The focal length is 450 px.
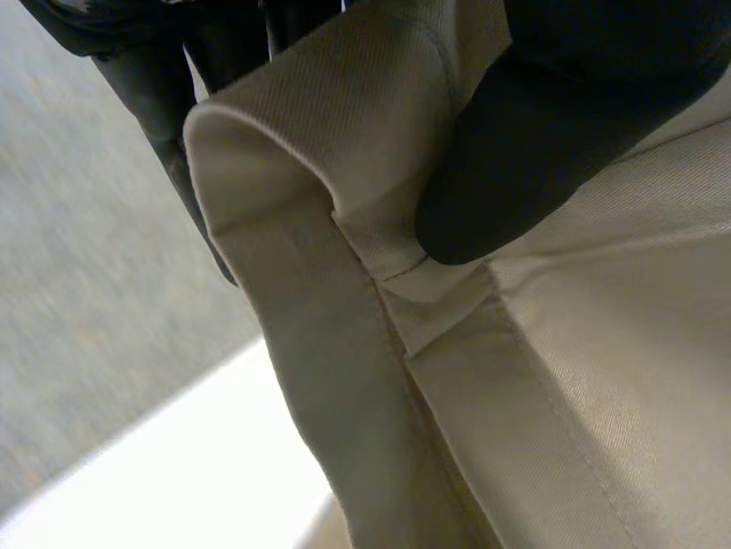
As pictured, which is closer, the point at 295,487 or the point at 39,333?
the point at 295,487

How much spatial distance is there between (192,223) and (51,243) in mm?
184

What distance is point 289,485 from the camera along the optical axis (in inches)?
16.21

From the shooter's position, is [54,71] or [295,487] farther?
[54,71]

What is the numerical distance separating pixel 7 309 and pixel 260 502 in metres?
0.452

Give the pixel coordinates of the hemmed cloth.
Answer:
(377, 344)

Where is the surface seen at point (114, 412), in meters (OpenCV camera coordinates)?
(-0.380, 0.202, 0.671)

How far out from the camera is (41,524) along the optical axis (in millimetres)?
556

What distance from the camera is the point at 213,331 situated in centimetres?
72.4

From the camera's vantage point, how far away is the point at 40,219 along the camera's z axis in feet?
1.946

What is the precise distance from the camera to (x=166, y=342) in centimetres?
69.2

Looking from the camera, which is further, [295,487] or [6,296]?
[6,296]

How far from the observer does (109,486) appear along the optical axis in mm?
557

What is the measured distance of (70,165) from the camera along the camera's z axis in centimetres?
60.0

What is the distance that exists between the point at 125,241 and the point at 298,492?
1.479 ft

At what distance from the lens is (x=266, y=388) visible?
0.590 m

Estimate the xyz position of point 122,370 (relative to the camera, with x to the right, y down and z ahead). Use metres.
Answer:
(-0.365, 0.137, 0.667)

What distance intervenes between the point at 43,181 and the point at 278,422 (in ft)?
1.465
